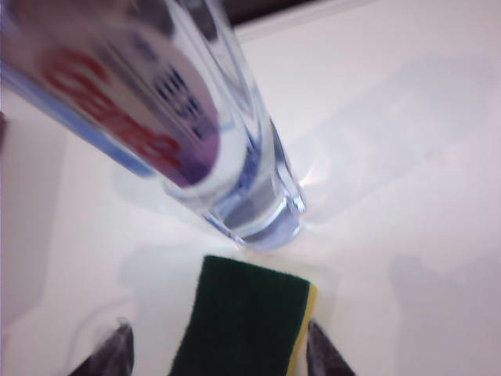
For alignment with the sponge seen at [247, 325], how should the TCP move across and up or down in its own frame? right by 0.3 centimetres; down by 9.4 centimetres
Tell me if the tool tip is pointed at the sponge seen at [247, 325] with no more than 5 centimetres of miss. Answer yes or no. no
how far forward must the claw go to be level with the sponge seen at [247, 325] 7.2 centimetres
